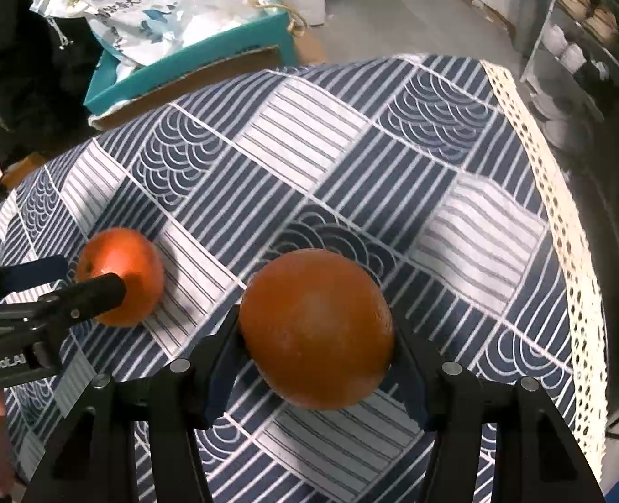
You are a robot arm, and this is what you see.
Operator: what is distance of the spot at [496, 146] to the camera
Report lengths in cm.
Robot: 15.6
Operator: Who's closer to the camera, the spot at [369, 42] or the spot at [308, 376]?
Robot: spot at [308, 376]
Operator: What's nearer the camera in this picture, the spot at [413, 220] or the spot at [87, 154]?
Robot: spot at [413, 220]
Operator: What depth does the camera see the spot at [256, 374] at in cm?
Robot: 15.7
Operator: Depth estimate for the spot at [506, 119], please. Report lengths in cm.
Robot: 15.7
